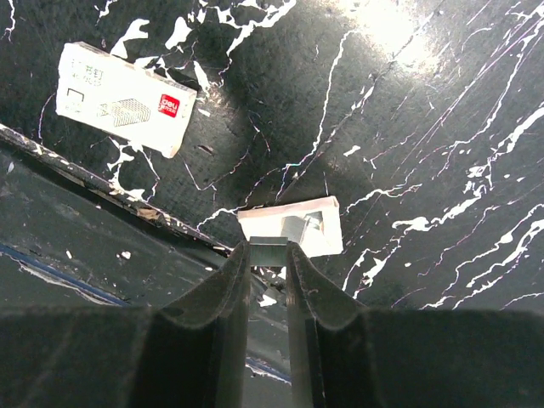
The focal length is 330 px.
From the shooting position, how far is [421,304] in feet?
0.743

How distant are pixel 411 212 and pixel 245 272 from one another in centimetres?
12.3

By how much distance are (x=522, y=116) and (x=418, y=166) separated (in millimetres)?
54

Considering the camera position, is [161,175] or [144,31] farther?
[161,175]

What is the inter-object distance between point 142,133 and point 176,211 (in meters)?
0.054

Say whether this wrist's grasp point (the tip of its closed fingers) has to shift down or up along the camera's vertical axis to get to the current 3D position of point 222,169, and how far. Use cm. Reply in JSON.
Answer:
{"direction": "up", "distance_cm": 4.0}

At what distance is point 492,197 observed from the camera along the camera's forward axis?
0.187m

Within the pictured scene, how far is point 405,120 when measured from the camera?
166mm

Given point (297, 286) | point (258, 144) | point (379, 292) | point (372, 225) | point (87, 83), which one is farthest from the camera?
point (379, 292)

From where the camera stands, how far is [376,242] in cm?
20.2

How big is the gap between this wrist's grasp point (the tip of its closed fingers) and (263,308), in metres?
0.099

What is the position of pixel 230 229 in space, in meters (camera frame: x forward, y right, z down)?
(0.197, -0.025, 0.013)

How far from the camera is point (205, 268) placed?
21.7 cm

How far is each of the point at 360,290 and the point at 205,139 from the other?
138 millimetres

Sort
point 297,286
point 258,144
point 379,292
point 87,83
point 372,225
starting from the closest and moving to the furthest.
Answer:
point 297,286 → point 87,83 → point 258,144 → point 372,225 → point 379,292

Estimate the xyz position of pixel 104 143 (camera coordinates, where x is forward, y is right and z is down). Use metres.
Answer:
(0.172, -0.087, -0.033)

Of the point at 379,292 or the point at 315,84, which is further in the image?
the point at 379,292

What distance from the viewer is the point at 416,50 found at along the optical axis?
0.495ft

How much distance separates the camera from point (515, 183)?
0.182m

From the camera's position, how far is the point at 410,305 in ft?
0.744

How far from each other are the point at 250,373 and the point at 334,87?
219 mm

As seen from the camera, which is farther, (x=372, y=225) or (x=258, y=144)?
(x=372, y=225)

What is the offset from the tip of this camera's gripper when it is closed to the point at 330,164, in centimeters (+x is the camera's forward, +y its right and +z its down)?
(2.8, 3.2, -4.3)

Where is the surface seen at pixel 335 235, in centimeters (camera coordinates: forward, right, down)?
(18.3, 3.5, 1.5)

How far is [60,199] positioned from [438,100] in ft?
0.695

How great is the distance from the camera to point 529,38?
148 mm

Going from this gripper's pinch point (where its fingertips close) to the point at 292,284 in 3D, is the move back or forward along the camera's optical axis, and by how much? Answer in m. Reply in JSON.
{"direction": "back", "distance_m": 0.047}
